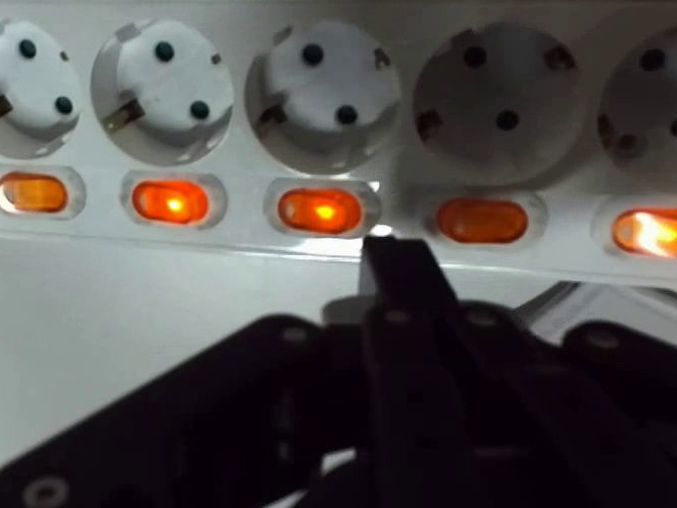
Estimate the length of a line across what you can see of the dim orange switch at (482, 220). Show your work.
True size ≈ 2.3 cm
Edges: (434, 220), (529, 220)
Apparent size = 529 - 434 = 95 px
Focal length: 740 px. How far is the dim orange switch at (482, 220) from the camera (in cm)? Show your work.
Distance from the camera = focal length · true size / apparent size = 740 · 2.3 / 95 = 17.9 cm
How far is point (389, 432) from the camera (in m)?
0.090
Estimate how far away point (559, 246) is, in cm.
18.8
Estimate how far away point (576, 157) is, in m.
0.179
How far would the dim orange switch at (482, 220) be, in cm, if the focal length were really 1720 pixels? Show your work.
Distance from the camera = focal length · true size / apparent size = 1720 · 2.3 / 95 = 41.6 cm
